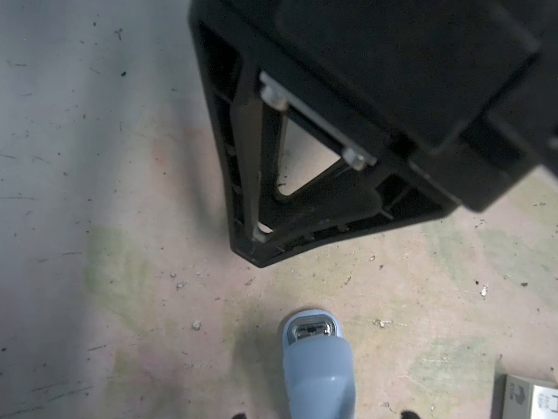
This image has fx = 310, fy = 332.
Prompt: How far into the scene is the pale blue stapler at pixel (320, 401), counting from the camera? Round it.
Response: 4 inches

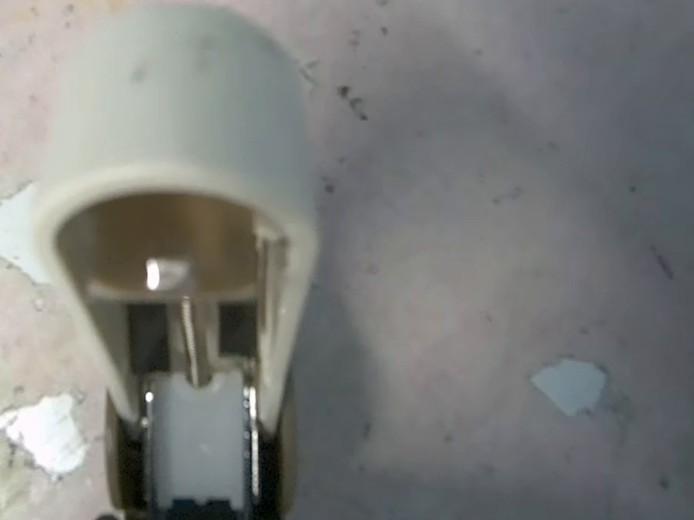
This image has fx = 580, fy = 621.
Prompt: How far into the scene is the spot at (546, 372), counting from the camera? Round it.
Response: 5 inches

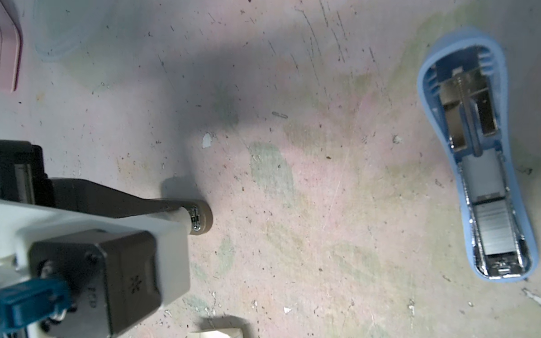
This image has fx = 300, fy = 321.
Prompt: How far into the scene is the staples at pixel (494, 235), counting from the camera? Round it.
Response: 5 inches

